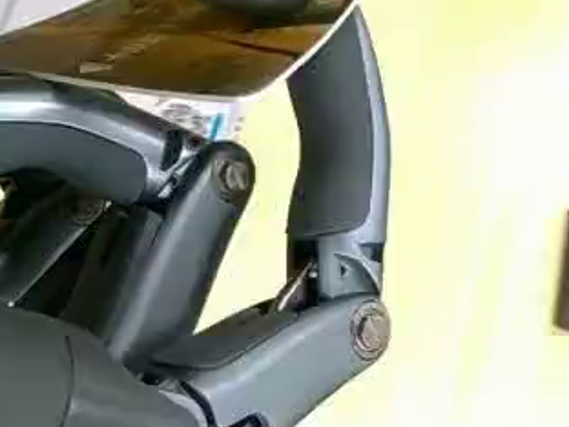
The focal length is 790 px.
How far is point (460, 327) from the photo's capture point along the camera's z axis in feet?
1.330

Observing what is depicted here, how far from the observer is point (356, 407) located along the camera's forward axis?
0.368 meters

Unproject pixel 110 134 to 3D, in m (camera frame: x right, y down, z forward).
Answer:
(-0.026, -0.012, 0.119)

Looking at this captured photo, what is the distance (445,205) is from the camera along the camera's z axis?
0.389 metres

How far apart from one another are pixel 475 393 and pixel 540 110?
15.6 centimetres

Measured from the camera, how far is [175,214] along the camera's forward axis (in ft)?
0.405

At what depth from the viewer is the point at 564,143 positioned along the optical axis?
442 millimetres

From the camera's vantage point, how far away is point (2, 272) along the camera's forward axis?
0.133 metres

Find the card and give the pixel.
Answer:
(214, 26)

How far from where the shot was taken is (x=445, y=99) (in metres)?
0.381

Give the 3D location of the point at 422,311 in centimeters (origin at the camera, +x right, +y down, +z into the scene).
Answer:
(6.8, 4.7, 38.7)

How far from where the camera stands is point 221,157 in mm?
130

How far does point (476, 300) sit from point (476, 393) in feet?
0.166

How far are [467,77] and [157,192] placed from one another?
29.4cm
